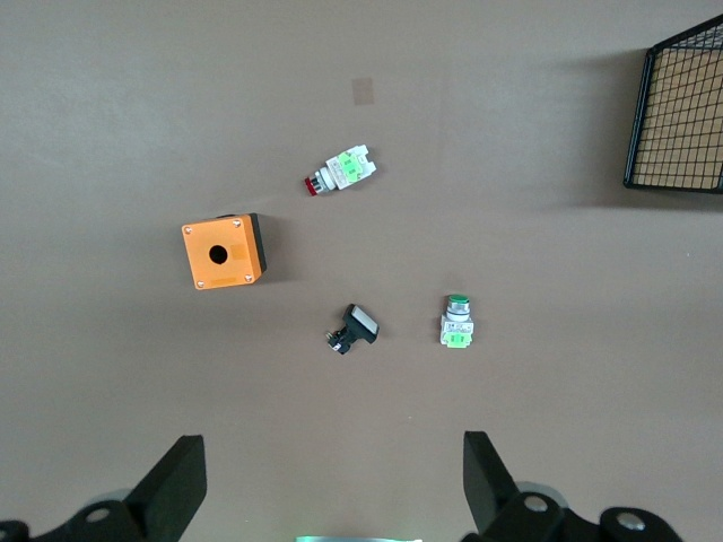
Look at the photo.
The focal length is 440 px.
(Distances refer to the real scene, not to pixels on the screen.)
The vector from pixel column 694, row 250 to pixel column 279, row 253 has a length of 526 mm.
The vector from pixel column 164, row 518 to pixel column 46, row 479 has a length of 721 mm.
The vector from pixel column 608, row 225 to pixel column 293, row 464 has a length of 541 mm.
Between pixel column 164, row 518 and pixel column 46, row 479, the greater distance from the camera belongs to pixel column 46, row 479.
